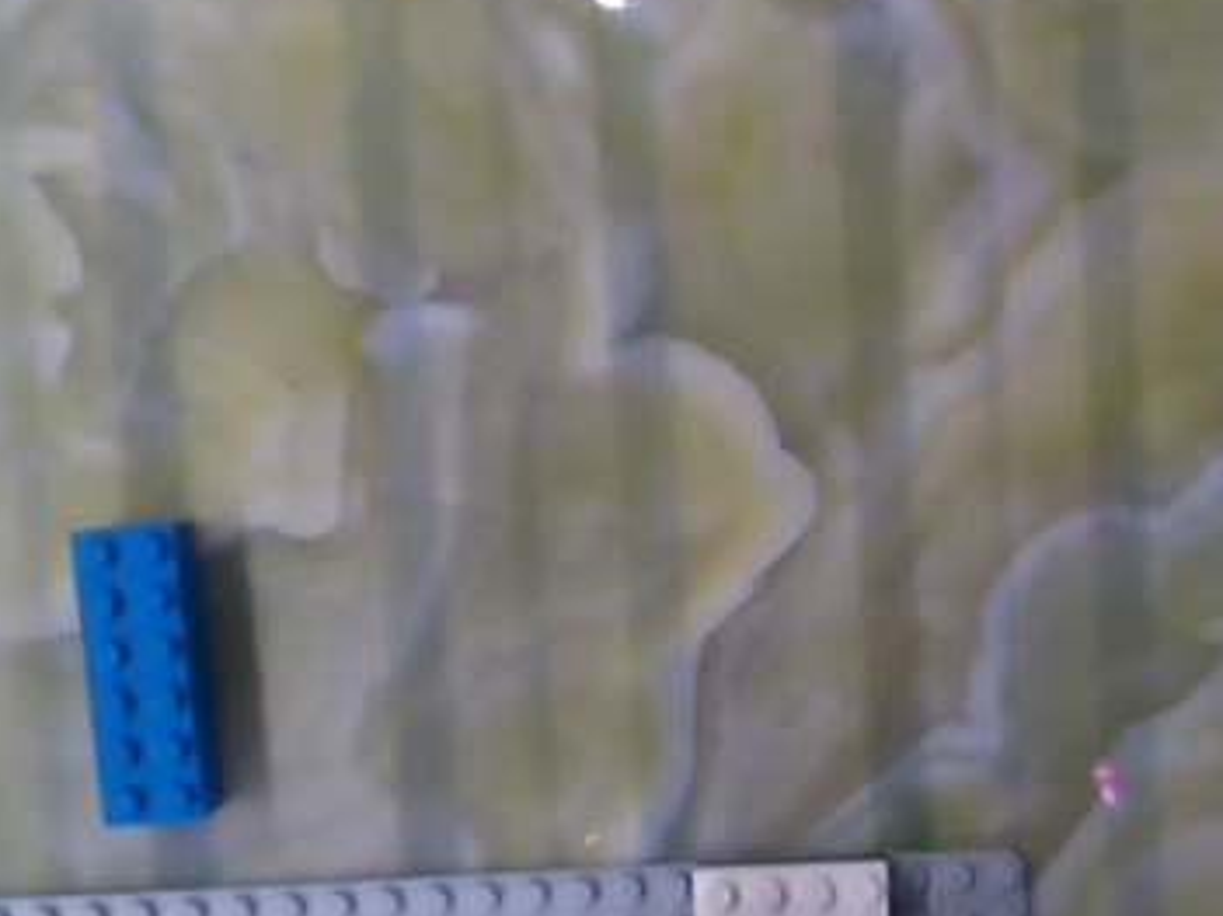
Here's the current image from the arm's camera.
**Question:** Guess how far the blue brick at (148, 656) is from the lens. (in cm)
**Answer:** That's 24.8 cm.

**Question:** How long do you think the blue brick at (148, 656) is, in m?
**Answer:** I'd guess 0.047 m.

